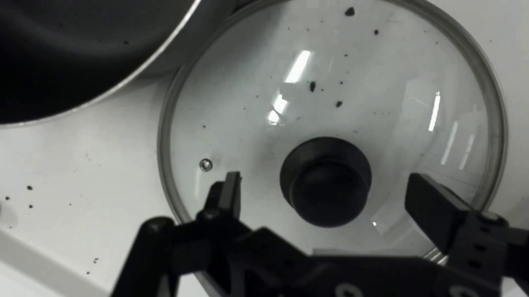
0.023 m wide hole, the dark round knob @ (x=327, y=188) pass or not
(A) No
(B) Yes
A
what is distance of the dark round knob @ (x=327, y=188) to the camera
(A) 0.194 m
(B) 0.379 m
A
